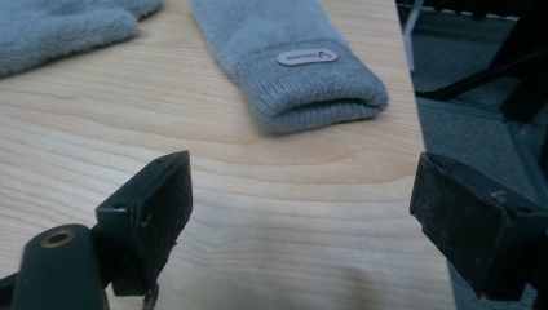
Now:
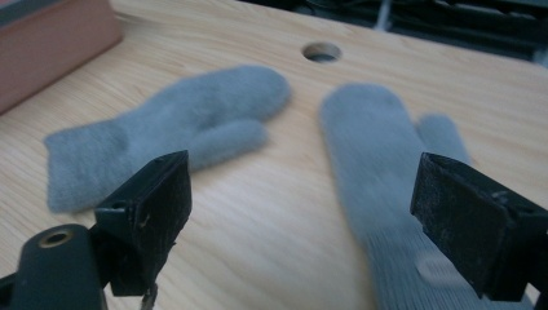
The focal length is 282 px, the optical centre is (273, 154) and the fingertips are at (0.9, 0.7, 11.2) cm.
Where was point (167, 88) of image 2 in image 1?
out of view
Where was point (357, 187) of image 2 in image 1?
[224, 35]
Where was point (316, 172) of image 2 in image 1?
[192, 48]
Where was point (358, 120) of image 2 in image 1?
out of view
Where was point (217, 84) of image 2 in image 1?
out of view
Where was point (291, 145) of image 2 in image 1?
[166, 34]
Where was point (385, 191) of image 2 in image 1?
[250, 28]
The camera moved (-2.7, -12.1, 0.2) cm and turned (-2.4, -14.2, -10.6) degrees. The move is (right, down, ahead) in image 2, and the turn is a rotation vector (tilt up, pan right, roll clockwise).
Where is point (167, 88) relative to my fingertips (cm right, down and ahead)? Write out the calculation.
Match in image 1: out of view, so can't triangulate
Depth by eye ≈ 27.2 cm
Right of the camera = (x − centre x) × depth / focal length = (167 − 273) × 27.2 / 282 = -10.2 cm
Down from the camera = (y − centre y) × depth / focal length = (88 − 154) × 27.2 / 282 = -6.4 cm
From the fingertips = (right, down, depth) − fingertips = (-10.2, -6.4, 27.2) − (0.9, 0.7, 11.2) = (-11.1, -7.1, 16.0) cm
Between the fingers? no
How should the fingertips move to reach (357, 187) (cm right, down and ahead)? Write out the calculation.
Match in image 1: (224, 35)
Lens distortion: small
Without the rotation = (224, 35) rotated by (2.4, 14.2, 10.6) degrees = (318, 21)
Shift in y = 21 − 187 = -166 px
Pixels from centre = 21 − 154 = -133 px
Depth = (focal length × move down − pixels from centre × move ahead) / shift = (282 × (-12.1) − (-133) × 0.2) / (-166) = (-3412.2 − (-26.6)) / (-166) = -3385.6 / (-166) = 20.4 cm
Right of the camera = (x − centre x) × depth / focal length = (357 − 273) × 20.4 / 282 = 6.1 cm
Down from the camera = (y − centre y) × depth / focal length = (187 − 154) × 20.4 / 282 = 2.4 cm
From the fingertips = (right, down, depth) − fingertips = (6.1, 2.4, 20.4) − (0.9, 0.7, 11.2) = (5.2, 1.7, 9.2) cm
Between the fingers? no
